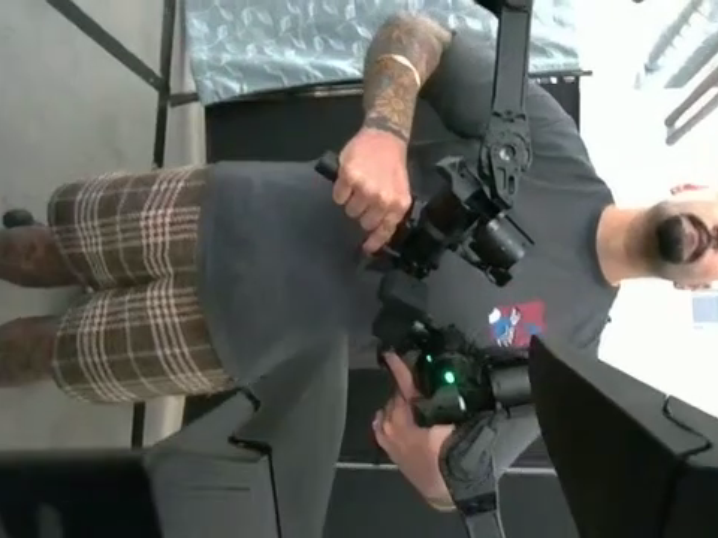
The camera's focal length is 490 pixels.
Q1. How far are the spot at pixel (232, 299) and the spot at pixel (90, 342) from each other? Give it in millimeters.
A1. 342

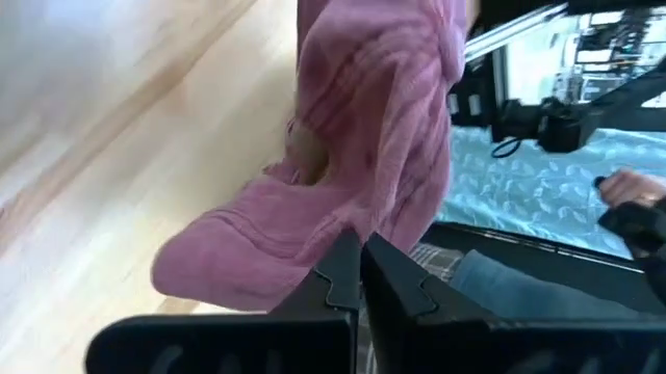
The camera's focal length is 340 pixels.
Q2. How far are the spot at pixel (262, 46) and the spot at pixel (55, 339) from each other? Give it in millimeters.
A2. 196

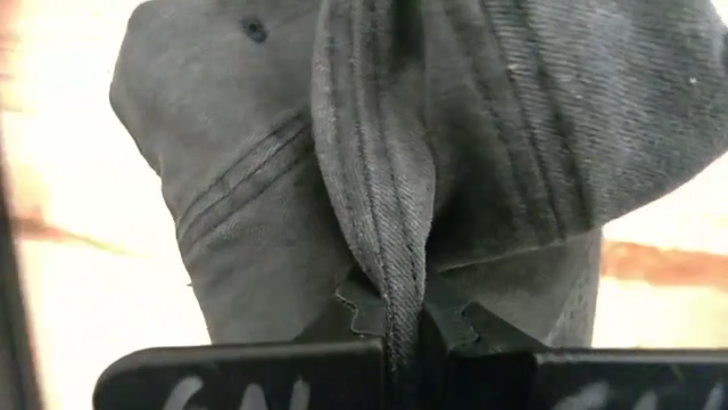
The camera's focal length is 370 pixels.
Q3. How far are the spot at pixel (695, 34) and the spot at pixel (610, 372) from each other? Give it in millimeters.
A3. 81

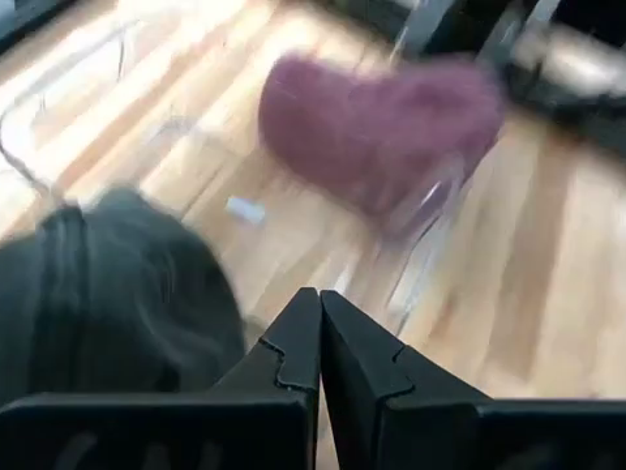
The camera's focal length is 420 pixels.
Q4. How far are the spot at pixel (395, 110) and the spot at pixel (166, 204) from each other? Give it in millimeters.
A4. 206

